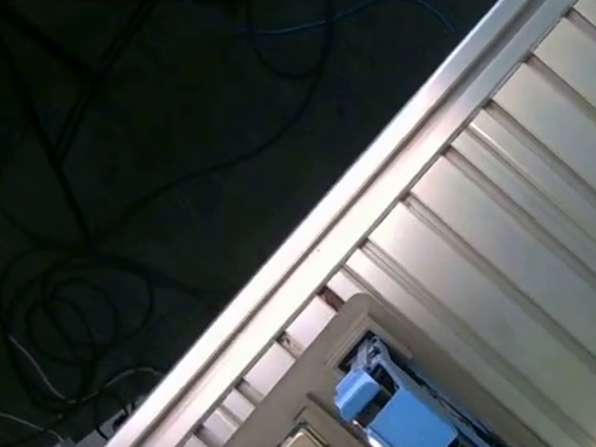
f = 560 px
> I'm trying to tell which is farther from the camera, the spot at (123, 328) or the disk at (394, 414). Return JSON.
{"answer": "spot at (123, 328)"}
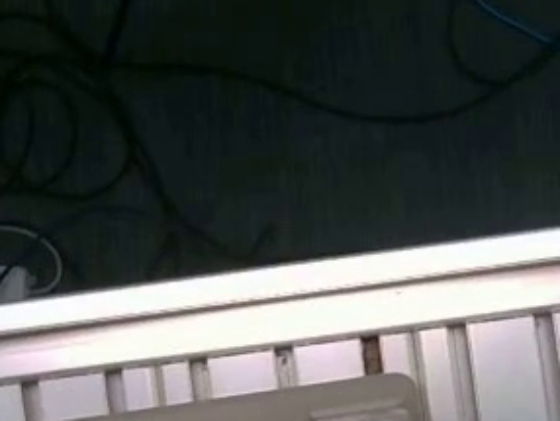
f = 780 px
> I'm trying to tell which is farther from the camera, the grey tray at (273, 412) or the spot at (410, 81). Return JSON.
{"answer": "spot at (410, 81)"}
